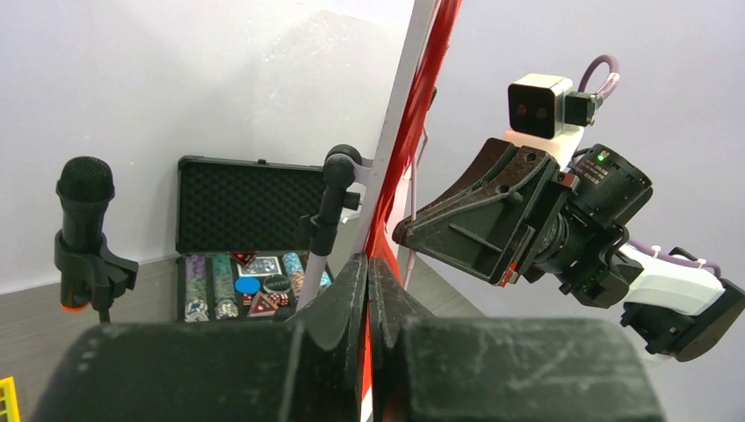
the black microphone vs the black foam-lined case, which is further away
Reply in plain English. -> Of the black microphone and the black foam-lined case, the one sitting further away is the black foam-lined case.
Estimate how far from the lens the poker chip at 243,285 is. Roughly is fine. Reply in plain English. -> Relative to the camera, the poker chip at 243,285 sits at a depth of 781 mm.
